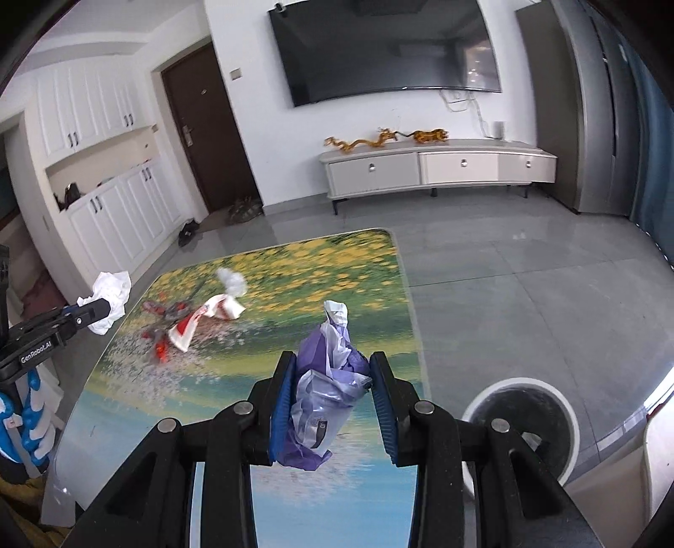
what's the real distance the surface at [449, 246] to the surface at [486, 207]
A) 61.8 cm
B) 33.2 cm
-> A)
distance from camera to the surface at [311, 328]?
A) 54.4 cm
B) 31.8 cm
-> B)
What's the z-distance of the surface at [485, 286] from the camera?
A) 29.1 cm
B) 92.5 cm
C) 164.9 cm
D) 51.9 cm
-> B)
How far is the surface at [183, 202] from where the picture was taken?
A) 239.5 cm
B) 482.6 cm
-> A)
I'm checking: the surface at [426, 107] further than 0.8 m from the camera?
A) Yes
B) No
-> A)
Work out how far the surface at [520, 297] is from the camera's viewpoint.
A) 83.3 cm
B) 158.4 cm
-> A)
